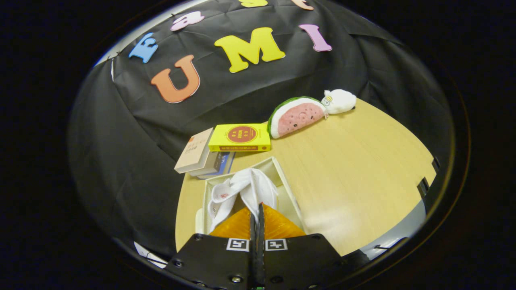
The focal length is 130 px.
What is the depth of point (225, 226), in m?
0.089
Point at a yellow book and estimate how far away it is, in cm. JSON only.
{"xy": [235, 137], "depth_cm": 55.8}
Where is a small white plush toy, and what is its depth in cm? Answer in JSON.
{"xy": [339, 100], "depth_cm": 51.4}
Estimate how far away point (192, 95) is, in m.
0.645
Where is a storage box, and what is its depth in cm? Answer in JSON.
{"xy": [269, 166], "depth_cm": 30.2}
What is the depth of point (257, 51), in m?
0.550
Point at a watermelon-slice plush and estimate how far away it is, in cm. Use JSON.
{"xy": [301, 110], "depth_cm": 52.7}
